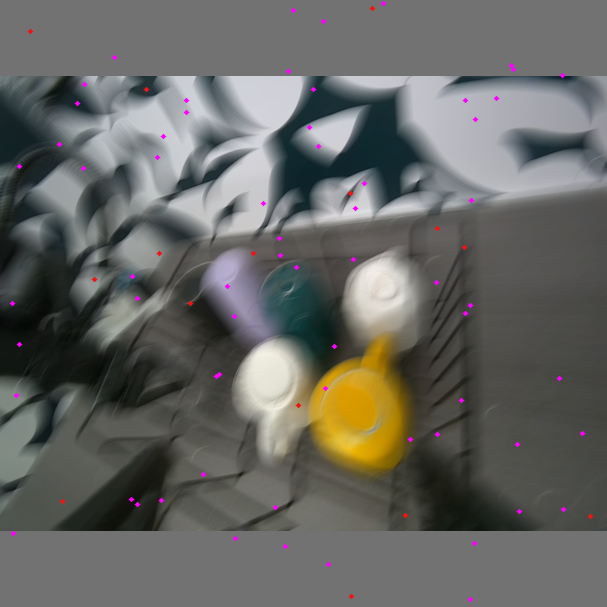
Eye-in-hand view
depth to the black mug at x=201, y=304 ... 38.4 cm
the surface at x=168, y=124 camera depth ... 51.0 cm
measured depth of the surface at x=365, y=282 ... 26.2 cm
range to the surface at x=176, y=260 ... 72.2 cm
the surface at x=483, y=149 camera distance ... 40.8 cm
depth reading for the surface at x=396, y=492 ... 26.5 cm
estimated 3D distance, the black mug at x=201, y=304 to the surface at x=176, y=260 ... 41.6 cm
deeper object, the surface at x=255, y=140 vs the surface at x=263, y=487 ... The surface at x=255, y=140
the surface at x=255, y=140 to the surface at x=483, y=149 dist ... 38.9 cm
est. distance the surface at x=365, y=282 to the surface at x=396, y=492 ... 20.5 cm
